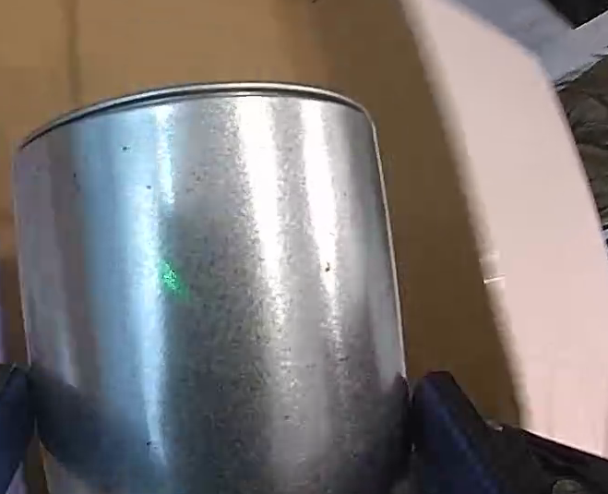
### In the actual world, pixel (267, 380) is how far from pixel (86, 420) (cm)? Number only.
3.1

### Quick check: how far is pixel (518, 484) from pixel (220, 357) (cm)? Number only.
5.0

### depth from camera for pixel (606, 364)
Use cm. Number only.
58.8

### Any idea how far pixel (323, 348) is from pixel (159, 343) (cm)? Number only.
2.6

### Pixel (267, 380) is how far from the camera (cm)? Number only.
8.5

### depth from camera for pixel (518, 484)
Use cm. Number only.
7.8

### So how far away from us is pixel (159, 343) in this picture (cm)? Number only.
8.3

### Distance of pixel (86, 420) from the lens (cm)? Number only.
8.6

